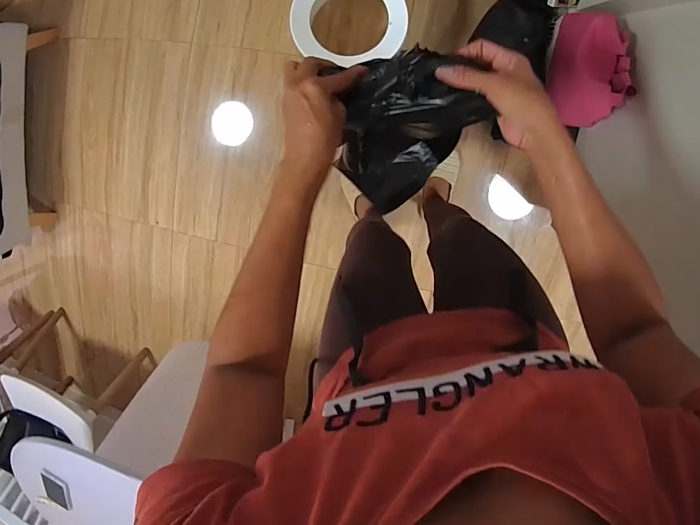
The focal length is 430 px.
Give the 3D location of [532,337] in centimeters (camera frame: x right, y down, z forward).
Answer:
(19.6, 8.1, 42.4)

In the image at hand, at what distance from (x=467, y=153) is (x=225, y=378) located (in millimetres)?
956

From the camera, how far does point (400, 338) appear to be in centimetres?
47.4

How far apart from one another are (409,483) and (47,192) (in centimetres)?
160.8

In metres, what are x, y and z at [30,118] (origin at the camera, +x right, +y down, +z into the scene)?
(-1.142, -0.507, 1.152)

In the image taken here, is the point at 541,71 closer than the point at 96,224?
Yes

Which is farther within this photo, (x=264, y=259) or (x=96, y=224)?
(x=96, y=224)

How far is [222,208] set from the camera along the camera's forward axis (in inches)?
48.80

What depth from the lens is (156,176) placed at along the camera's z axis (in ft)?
4.01

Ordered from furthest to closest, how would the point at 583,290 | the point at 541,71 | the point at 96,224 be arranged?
the point at 96,224 → the point at 541,71 → the point at 583,290

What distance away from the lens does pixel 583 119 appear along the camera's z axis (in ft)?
2.37

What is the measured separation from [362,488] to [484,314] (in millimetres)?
335

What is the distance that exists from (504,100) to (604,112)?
523 mm

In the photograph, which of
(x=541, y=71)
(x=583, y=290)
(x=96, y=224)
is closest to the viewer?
(x=583, y=290)

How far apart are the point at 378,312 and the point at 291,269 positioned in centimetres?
18.4

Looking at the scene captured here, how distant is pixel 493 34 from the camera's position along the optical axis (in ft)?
2.78

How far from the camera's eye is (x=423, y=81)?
36.1 cm

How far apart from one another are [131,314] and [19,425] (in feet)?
2.20

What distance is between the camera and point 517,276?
558 mm

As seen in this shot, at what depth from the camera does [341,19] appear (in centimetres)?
98.6

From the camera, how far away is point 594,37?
2.146 ft

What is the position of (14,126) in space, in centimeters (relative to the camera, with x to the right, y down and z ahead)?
(-103.3, -40.9, 96.5)
